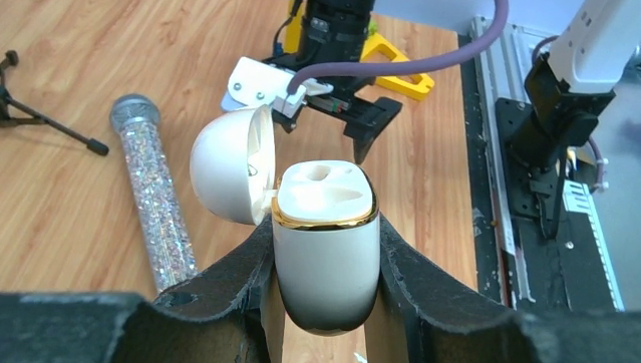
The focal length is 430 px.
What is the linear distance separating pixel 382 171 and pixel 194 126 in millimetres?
232

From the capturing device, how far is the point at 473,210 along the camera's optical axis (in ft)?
1.75

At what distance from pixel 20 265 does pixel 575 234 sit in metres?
0.59

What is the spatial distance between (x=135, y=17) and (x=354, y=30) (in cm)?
40.9

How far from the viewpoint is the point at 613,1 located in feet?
1.22

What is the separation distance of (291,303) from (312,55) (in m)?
0.30

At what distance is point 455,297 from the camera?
0.08m

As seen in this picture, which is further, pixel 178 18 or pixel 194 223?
pixel 178 18

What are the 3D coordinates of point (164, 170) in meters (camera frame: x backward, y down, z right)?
(-0.438, -0.011, -0.156)

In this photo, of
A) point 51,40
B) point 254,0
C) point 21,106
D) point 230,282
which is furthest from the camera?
point 254,0

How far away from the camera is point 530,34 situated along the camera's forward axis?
748 millimetres

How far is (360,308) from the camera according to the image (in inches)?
3.38

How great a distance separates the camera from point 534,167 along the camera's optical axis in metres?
0.55

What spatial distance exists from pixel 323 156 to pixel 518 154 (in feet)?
0.83

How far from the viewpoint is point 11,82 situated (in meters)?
0.52

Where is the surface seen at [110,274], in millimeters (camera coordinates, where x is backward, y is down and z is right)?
(-408, 86, -194)

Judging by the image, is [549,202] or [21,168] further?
[549,202]

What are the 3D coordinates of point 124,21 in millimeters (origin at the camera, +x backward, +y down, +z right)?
(-605, -225, -275)

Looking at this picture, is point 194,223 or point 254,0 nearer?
point 194,223

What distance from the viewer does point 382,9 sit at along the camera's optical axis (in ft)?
2.52

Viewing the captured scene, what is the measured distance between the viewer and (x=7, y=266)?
0.40 meters

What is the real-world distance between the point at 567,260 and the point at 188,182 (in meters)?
0.43

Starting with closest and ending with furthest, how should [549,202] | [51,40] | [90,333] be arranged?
[90,333] < [549,202] < [51,40]
